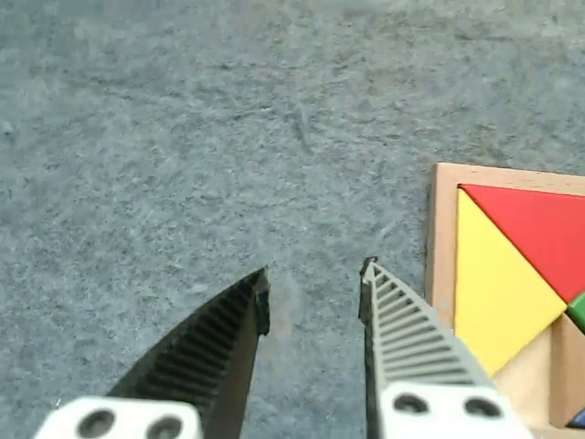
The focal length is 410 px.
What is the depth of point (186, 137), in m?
0.196
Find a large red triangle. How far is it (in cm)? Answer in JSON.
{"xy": [543, 223], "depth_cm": 18.0}
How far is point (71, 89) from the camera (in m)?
0.200
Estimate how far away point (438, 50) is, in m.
0.202
